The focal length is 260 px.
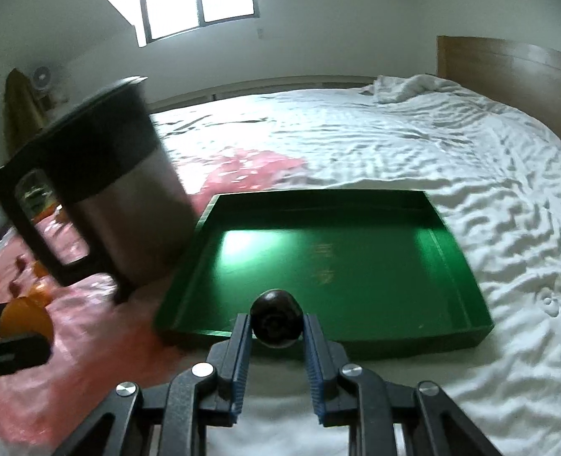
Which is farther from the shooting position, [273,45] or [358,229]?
[273,45]

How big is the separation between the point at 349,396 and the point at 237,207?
326 mm

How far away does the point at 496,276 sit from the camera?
21.9 centimetres

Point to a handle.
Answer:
[29,230]

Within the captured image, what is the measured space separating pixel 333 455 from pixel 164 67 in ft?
7.33

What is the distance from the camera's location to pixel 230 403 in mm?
63

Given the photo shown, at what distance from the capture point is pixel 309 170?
445 millimetres

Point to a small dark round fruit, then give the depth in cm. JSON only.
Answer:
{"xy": [275, 317], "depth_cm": 11.1}

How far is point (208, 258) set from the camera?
0.30 metres

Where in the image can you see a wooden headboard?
(535, 68)

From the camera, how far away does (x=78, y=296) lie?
0.26 meters

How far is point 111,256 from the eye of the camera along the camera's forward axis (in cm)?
23.3

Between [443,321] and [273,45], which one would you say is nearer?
[443,321]

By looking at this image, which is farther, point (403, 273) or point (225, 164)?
point (225, 164)

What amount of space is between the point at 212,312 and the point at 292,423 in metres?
0.13

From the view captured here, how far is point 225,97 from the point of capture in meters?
1.78

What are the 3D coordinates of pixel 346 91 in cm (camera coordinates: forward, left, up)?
(116.2, -33.3, 70.2)

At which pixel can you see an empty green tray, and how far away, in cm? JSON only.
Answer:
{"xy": [325, 245], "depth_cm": 30.2}

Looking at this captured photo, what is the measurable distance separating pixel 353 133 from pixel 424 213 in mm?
354

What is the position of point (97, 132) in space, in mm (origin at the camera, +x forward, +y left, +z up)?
(165, 151, 84)

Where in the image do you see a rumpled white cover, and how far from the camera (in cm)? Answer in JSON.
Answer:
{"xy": [493, 182], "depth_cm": 35.7}

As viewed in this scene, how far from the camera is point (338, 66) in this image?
1.62m
